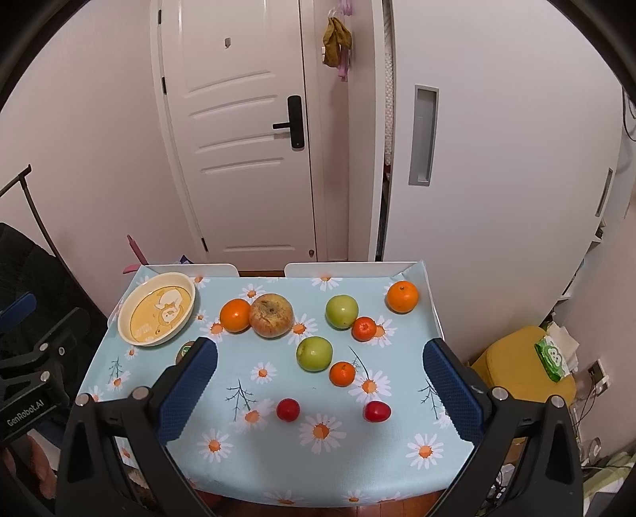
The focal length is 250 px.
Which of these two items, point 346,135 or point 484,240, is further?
point 346,135

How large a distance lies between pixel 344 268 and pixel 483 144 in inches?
15.40

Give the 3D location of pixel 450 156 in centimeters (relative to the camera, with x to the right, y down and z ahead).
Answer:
(25.3, -22.1, 38.2)

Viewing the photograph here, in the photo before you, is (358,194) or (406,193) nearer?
(406,193)

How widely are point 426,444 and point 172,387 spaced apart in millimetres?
320

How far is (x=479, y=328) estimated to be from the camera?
2.487ft

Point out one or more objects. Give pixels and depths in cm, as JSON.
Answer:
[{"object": "cloth", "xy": [278, 457], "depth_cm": 24.3}]

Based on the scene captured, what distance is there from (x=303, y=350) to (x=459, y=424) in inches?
10.87

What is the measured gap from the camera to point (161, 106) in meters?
0.883

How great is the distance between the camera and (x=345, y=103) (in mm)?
940

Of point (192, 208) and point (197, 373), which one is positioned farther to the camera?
point (192, 208)

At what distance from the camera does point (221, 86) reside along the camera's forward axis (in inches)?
34.36

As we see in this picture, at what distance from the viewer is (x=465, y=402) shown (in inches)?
2.64

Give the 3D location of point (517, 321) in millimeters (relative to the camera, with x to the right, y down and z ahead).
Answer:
(820, 208, 741)

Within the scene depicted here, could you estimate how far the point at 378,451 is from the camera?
0.244m

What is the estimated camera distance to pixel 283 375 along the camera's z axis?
341mm

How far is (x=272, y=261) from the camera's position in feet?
5.266

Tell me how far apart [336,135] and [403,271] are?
883 mm
